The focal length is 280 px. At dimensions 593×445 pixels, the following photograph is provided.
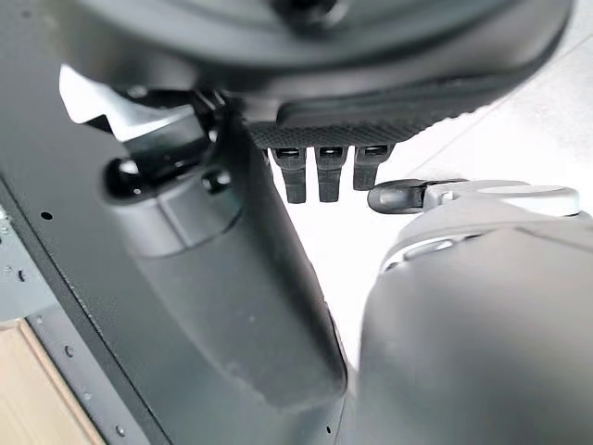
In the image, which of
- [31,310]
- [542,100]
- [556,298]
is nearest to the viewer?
[556,298]

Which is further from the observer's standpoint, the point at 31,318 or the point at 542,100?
the point at 542,100

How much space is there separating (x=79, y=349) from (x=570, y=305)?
367 mm

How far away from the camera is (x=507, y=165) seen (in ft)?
1.88

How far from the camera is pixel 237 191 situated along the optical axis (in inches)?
2.42

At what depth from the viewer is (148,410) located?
11.35 inches

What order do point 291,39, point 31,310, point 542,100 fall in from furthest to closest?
point 542,100, point 31,310, point 291,39

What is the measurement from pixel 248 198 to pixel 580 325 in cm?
8.4

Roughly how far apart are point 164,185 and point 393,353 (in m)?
0.07

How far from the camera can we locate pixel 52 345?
0.885ft

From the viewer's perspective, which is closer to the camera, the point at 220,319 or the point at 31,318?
the point at 220,319

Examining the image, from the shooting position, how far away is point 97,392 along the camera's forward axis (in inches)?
10.52

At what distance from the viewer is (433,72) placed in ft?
0.18

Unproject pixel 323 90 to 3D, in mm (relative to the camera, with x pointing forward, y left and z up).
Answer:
(56, -6, 28)

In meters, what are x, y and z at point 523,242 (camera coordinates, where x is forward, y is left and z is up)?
(0.124, -0.103, -0.005)

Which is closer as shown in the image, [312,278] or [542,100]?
[312,278]

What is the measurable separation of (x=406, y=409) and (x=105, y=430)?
1.052ft

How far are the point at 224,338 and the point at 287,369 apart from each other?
2.1 cm

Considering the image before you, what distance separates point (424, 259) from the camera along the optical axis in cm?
10.1

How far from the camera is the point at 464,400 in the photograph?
0.08 m

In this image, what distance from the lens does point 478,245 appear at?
131 mm

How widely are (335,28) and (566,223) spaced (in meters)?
0.13

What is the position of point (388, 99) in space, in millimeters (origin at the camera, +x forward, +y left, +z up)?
(59, -20, 28)
